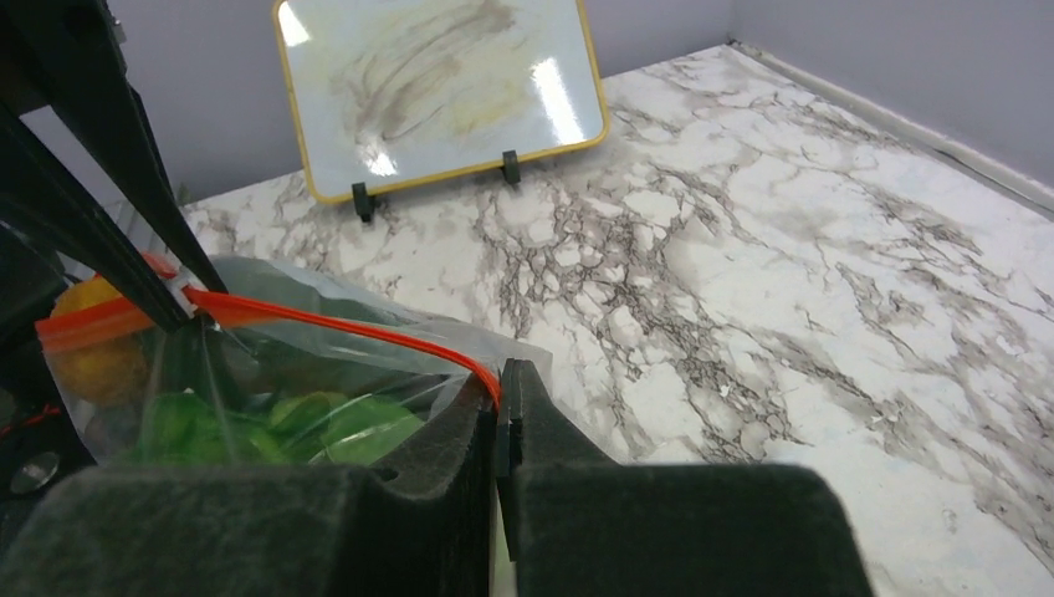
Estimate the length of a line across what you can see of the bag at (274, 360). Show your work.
Actual size ~ 26.4 cm
Edge pixels: (47, 360), (549, 360)
Size in pixels = 549 - 47 = 502 px
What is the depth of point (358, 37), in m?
0.519
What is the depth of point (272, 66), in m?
0.585
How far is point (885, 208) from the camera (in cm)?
44.3
